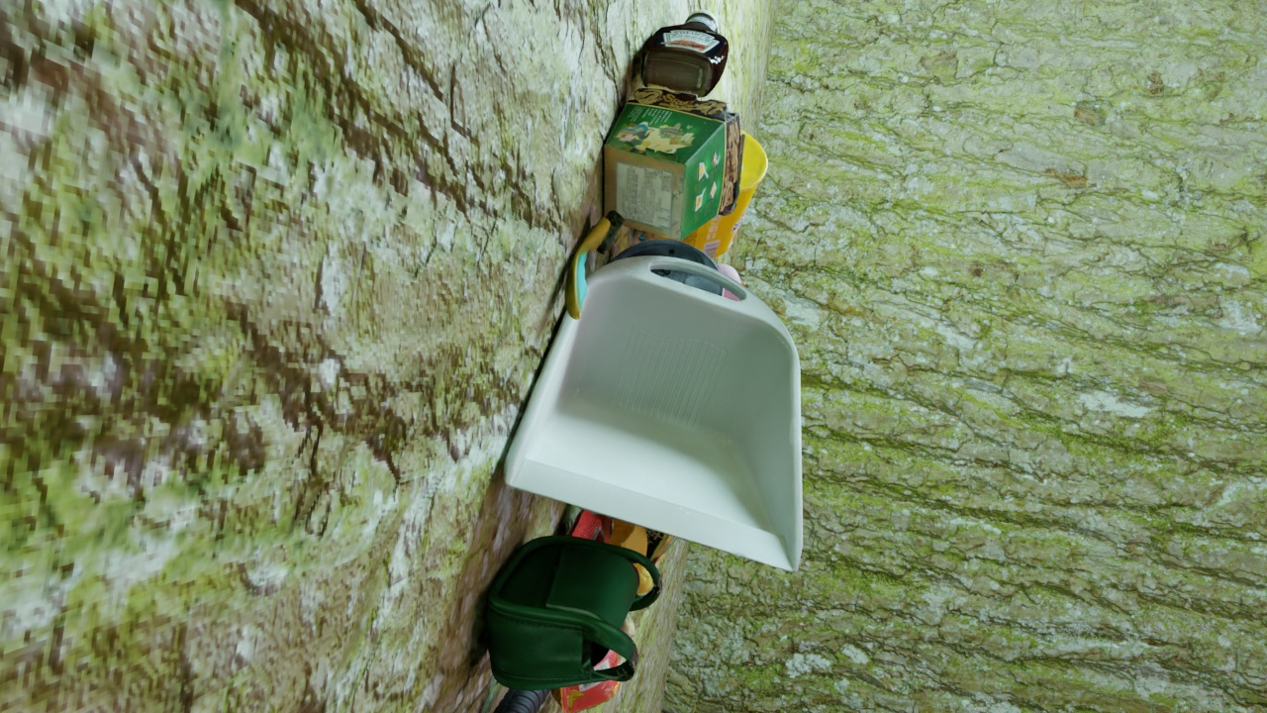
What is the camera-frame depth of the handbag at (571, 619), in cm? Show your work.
Opposite edges: (485, 594), (659, 594)
Actual size parallel to the image plane ≈ 13.1 cm
Apparent size = 659 - 485 = 174 px
Focal length ≈ 910 px
Distance = focal length × actual size / apparent size = 910 × 13.1 / 174 = 68.5 cm
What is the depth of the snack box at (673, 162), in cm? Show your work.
Opposite edges: (665, 89), (665, 238)
Actual size parallel to the image plane ≈ 13.7 cm
Apparent size = 238 - 89 = 149 px
Distance = focal length × actual size / apparent size = 910 × 13.7 / 149 = 83.7 cm
